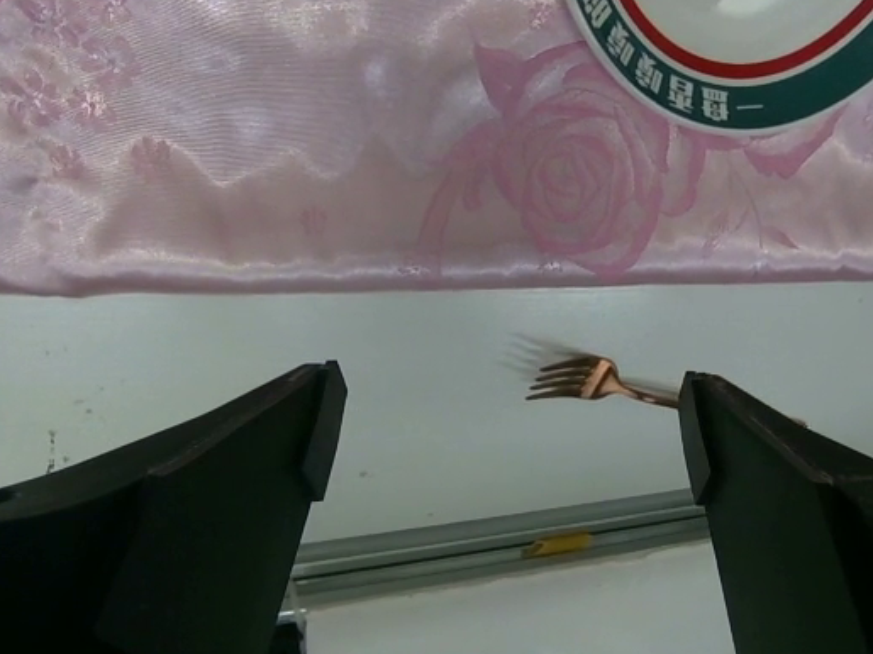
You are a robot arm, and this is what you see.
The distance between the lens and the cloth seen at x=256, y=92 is 10 inches.
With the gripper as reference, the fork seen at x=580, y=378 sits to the right.
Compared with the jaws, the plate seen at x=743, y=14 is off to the right.
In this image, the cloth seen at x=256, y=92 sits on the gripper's left.
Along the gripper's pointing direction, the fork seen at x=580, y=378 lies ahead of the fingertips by 5 inches.
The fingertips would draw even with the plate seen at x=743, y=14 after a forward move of 8 inches.
